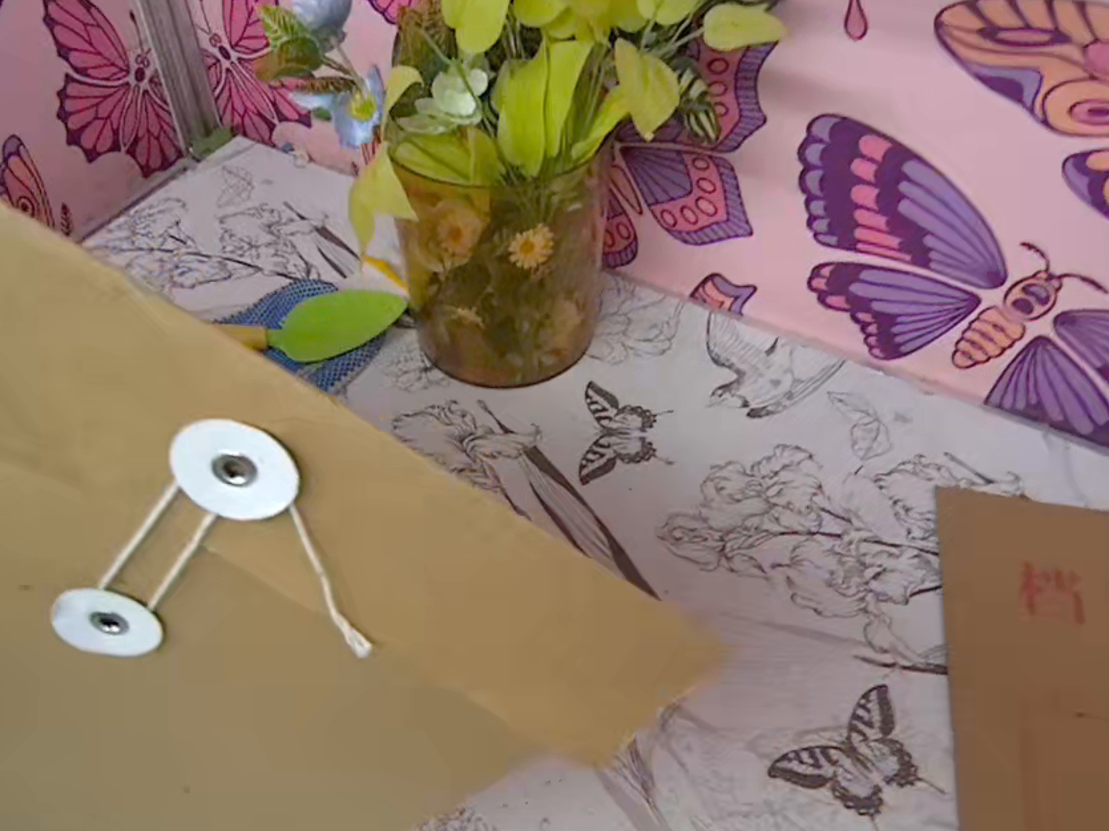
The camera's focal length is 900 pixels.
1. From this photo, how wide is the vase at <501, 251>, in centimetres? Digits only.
13.8
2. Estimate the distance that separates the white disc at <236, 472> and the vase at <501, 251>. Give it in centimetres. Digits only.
45.4
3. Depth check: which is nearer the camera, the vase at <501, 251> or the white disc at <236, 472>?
white disc
